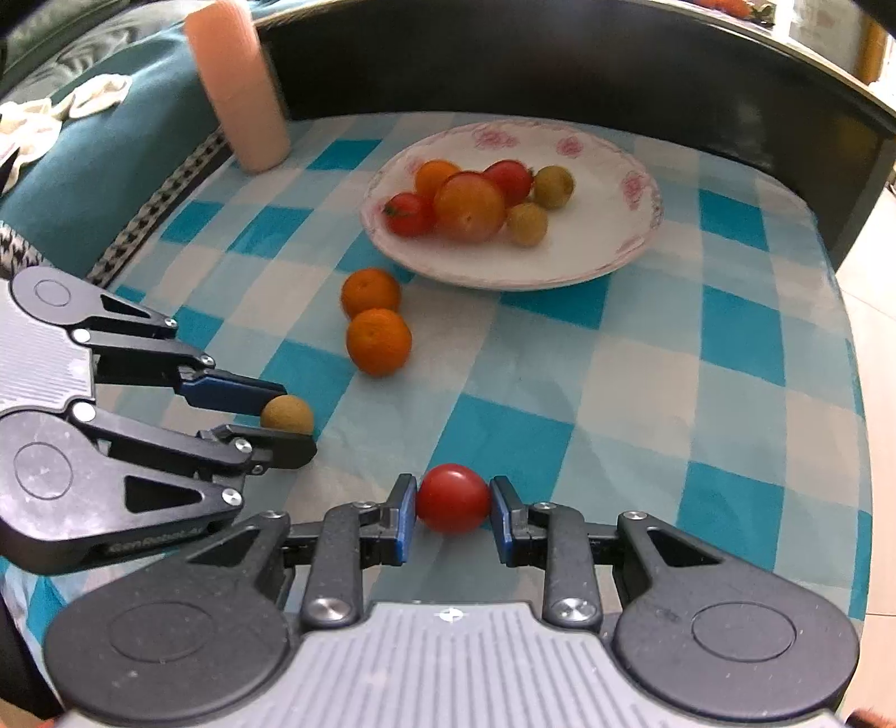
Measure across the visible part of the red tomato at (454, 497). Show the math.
Actual span ≈ 2.5 cm
Edges: (454, 463), (454, 534)
Span in pixels = 534 − 463 = 71 px
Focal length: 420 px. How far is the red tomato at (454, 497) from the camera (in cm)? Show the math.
Depth = focal length × actual span / span in pixels = 420 × 2.5 / 71 = 14.8 cm
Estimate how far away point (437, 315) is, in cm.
22.6
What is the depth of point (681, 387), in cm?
18.4
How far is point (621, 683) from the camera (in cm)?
4.0
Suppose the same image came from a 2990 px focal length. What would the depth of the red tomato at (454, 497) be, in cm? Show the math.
Depth = focal length × actual span / span in pixels = 2990 × 2.5 / 71 = 105.3 cm
